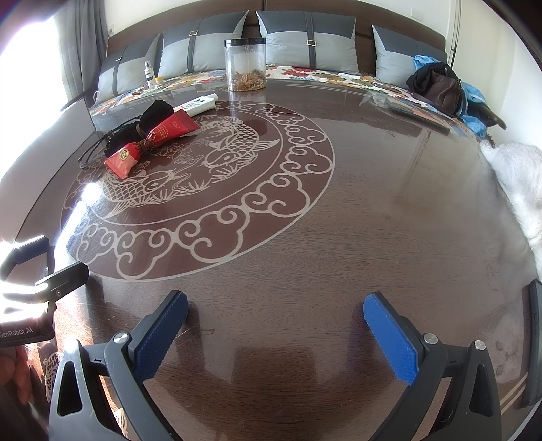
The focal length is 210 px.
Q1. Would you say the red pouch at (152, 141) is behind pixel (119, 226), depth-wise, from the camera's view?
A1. yes

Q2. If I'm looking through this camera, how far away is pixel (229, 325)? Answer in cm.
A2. approx. 10.6 centimetres

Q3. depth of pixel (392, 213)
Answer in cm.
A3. approx. 15.4 centimetres

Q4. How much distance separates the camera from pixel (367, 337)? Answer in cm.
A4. approx. 10.0 centimetres

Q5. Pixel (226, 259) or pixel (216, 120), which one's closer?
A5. pixel (226, 259)

